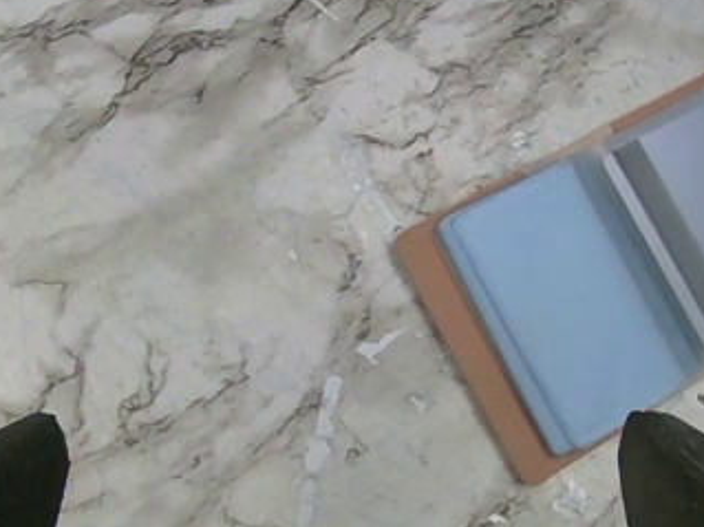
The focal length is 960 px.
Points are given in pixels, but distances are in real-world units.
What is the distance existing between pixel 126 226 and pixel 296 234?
0.195 ft

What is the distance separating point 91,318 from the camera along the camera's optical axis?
12.99 inches

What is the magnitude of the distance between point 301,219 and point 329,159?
25mm

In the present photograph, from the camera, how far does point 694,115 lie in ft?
1.230

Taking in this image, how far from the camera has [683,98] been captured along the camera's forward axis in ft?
1.248

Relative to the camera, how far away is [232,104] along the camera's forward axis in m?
0.352

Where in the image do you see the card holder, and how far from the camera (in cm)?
(625, 270), 35.4 cm

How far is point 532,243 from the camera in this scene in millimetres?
350

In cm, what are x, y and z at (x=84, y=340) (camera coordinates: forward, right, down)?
(32.8, -9.0, 2.7)

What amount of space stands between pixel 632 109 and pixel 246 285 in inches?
6.66

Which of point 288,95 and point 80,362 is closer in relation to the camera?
point 80,362

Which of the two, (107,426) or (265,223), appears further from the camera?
(265,223)

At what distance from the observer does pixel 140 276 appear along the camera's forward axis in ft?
1.101

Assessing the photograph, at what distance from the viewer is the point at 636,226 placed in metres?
0.359

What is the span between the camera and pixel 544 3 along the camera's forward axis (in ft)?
1.252

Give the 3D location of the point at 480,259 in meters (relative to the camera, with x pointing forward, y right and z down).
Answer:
(0.346, 0.047, -0.001)
